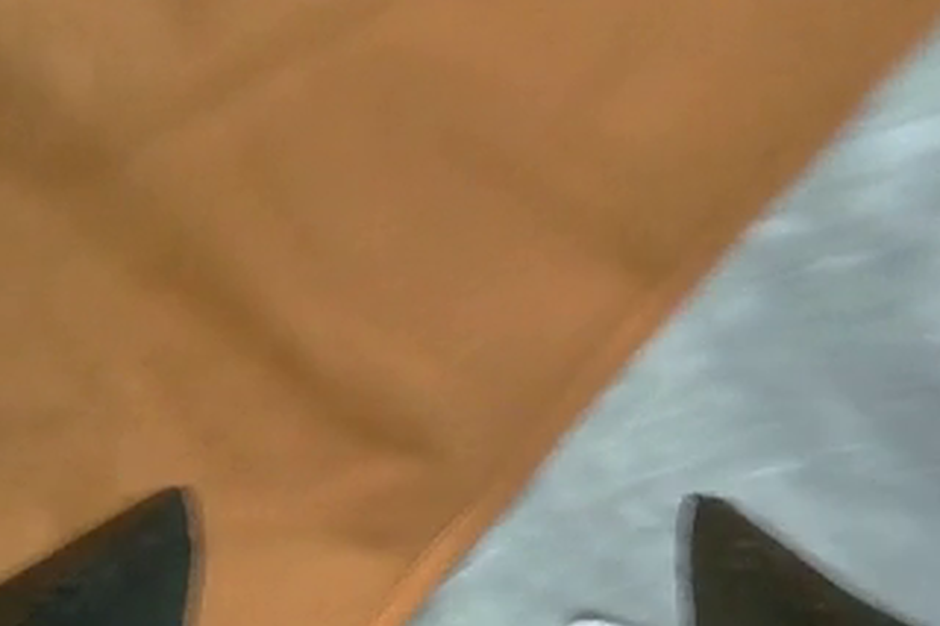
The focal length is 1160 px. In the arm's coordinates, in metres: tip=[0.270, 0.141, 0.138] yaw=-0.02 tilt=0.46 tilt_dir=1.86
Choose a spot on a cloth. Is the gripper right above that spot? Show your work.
Cloth: pixel (71, 98)
Spot straight below the gripper: (541, 226)
Error right in the picture: about -0.110 m
Error up in the picture: about 0.027 m
Picture right, in the arm's axes = (cos(yaw), sin(yaw)) = (cos(-0.02), sin(-0.02)) = (1.000, -0.020)
Picture up, in the arm's axes = (-sin(yaw), cos(yaw)) = (0.020, 1.000)
Move = error right * picture right + error up * picture up = -0.110 * (1.000, -0.020) + 0.027 * (0.020, 1.000) = (-0.109, 0.029) m
Goal = tip + move = (0.270, 0.141) + (-0.109, 0.029) = (0.161, 0.170) m
Length of the move = sqrt((-0.109)^2 + 0.029^2) = 0.113 m
Lined up (within 0.02 m)? 0.113 >= 0.02, so no
